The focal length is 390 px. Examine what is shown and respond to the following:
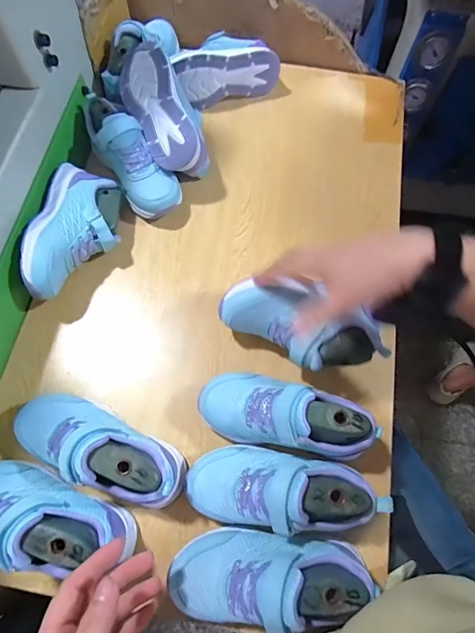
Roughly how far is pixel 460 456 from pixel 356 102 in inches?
41.06

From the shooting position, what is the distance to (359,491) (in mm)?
354

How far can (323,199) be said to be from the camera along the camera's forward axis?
573 mm

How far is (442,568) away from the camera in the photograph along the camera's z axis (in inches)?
15.83

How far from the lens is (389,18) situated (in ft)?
3.797

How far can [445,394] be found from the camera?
1.189 m

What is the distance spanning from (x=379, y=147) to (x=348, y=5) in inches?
70.48

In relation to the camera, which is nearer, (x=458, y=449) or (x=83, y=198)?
(x=83, y=198)

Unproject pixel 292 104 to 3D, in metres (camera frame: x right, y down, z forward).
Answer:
(0.090, -0.346, 0.641)

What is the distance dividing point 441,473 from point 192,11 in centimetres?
127.7

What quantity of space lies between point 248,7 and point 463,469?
4.126 feet

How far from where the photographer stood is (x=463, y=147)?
114.2 centimetres

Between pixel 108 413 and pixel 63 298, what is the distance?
6.71 inches

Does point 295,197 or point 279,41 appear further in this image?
point 279,41

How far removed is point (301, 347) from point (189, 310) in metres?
0.160

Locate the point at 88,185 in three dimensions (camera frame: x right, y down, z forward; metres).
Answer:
(-0.193, -0.169, 0.508)

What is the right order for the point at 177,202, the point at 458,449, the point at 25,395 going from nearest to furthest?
the point at 25,395, the point at 177,202, the point at 458,449

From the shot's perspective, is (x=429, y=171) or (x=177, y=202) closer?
(x=177, y=202)

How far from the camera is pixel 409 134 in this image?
101.7 centimetres

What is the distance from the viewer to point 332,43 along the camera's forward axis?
633 millimetres

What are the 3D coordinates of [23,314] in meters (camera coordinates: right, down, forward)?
(-0.269, -0.002, 0.493)

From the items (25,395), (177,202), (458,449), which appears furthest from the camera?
(458,449)

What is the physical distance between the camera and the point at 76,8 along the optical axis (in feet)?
1.680
